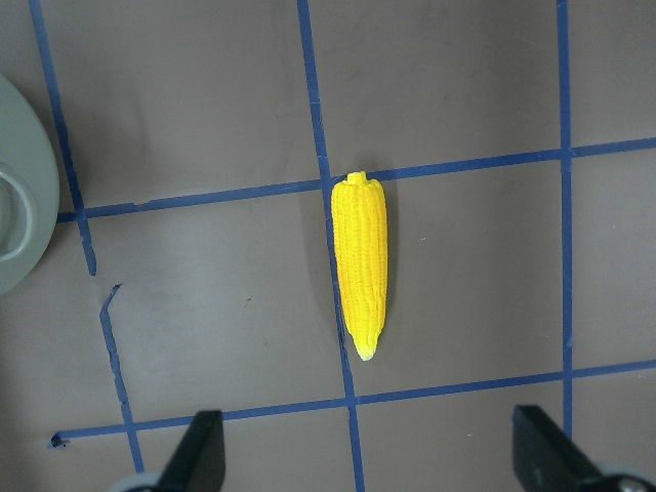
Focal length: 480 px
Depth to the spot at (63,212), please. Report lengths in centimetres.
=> The camera is 46.8 cm from the spot at (63,212).
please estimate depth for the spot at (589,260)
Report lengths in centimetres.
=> I'd estimate 48.8 cm.
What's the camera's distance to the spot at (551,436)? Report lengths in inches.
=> I'd say 4.9 in.
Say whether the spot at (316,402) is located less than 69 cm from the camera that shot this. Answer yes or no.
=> yes
